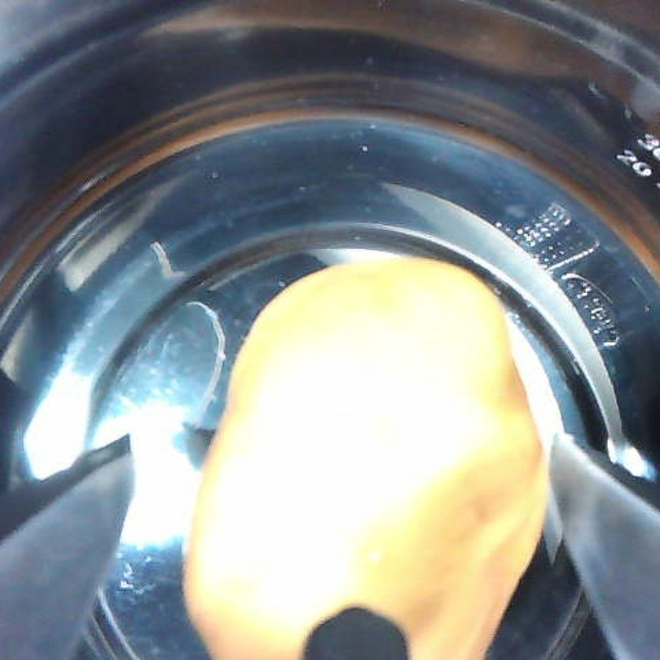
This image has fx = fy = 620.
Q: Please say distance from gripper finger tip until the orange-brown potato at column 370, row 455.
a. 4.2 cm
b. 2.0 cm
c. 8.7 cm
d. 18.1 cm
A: a
